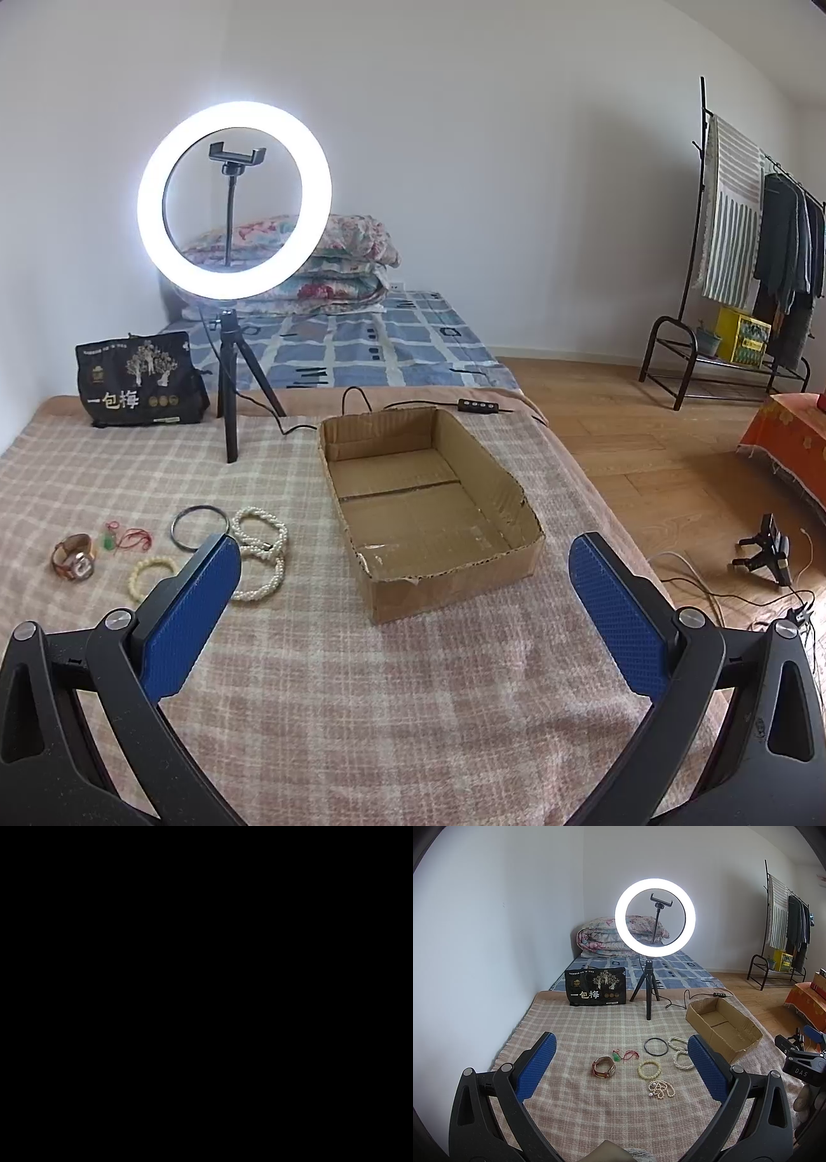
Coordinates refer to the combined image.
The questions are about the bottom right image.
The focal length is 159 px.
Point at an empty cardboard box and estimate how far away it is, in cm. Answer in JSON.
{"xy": [722, 1026], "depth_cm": 47.4}
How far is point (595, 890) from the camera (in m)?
1.435
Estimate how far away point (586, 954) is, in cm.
124.6
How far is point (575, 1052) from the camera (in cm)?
41.0
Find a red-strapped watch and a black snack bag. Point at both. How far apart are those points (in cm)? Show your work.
Red-strapped watch: at (604, 1066), depth ≈ 37.1 cm
Black snack bag: at (595, 987), depth ≈ 60.2 cm
Gap across the image ≈ 21.2 cm
Depth gap = 60.2 - 37.1 = 23.1 cm
Total distance = √(gap across the image² + depth gap²) = √(21.2² + 23.1²) = 31.4 cm
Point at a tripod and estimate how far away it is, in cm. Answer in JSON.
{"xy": [648, 990], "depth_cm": 55.3}
